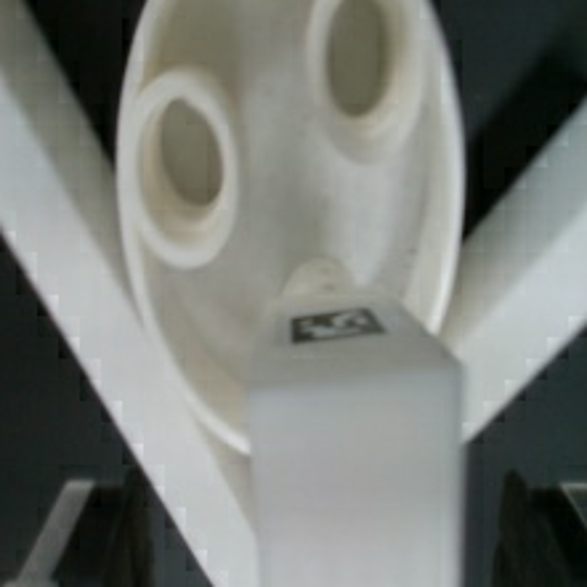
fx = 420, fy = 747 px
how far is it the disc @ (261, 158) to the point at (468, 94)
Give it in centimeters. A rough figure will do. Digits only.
7
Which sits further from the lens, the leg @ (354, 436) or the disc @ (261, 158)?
disc
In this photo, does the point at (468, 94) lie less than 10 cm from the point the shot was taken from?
No
